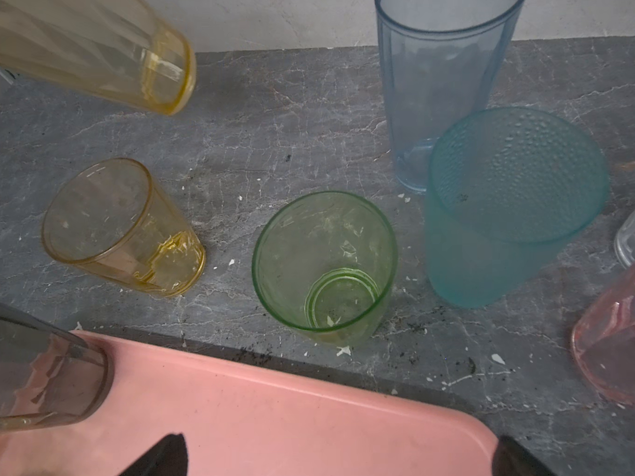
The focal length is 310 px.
Please find the distance between the pink tray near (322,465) and the gripper's fingertips. Roughly 13.9 cm.
